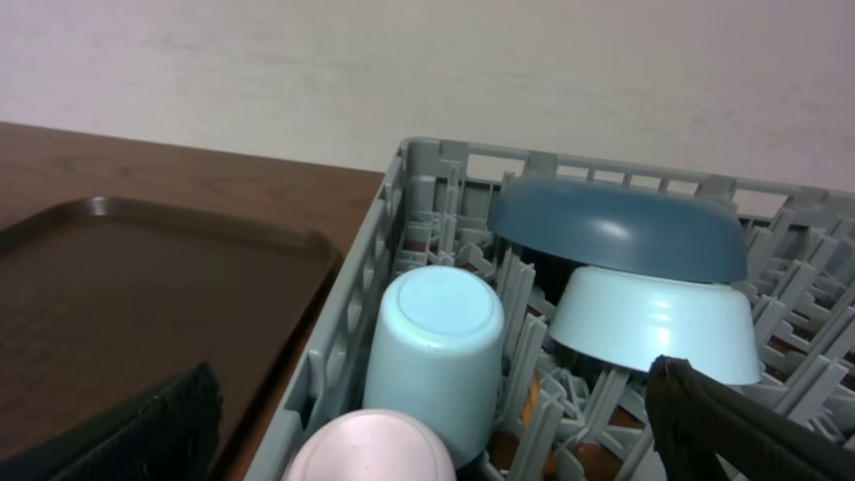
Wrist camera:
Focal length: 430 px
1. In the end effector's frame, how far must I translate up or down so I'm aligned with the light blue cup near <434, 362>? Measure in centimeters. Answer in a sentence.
The gripper's vertical error to the light blue cup near <434, 362>, expressed in its own frame, is 4.8 cm down.
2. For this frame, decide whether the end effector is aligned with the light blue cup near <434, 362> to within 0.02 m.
no
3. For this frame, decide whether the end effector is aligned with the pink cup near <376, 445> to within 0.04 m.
no
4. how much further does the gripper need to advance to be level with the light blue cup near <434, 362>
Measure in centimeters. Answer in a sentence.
The forward offset of the light blue cup near <434, 362> from the gripper's fingertips along the gripper's axis is 6.7 cm.
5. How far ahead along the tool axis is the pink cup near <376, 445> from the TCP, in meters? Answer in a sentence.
The gripper's remaining advance to be level with the pink cup near <376, 445> is 0.029 m.
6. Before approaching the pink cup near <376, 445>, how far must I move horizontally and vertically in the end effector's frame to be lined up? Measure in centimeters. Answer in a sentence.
In the end effector's frame, pointing the fingers straight at the pink cup near <376, 445> calls for a shift of 1.6 cm left and 5.0 cm down.
